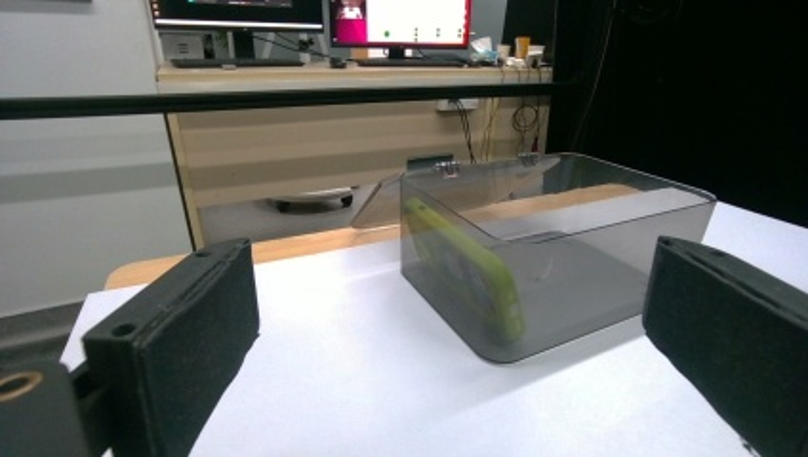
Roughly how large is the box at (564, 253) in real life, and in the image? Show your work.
Actual size ≈ 25.7 cm
Opposite edges: (403, 273), (700, 238)
Size in pixels = √((700 − 403)² + (273 − 238)²) = 299 px
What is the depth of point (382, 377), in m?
0.28
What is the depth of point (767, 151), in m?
1.20
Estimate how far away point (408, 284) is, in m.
0.39
